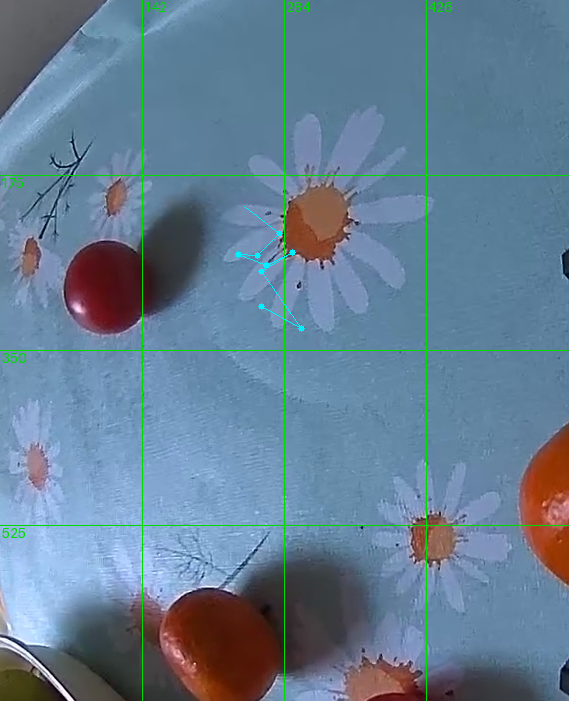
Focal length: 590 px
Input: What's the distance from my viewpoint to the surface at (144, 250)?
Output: 21.0cm
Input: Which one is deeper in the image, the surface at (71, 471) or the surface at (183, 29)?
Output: The surface at (71, 471)
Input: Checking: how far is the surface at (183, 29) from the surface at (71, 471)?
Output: 18.5cm
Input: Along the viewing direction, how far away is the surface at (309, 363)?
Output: 16.1cm
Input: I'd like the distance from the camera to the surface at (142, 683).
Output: 21.3cm
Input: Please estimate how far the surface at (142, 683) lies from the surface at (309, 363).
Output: 15.8cm
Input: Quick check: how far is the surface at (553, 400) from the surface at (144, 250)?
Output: 15.1cm
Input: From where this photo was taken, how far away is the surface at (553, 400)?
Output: 11.9cm
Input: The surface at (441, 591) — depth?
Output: 13.3cm
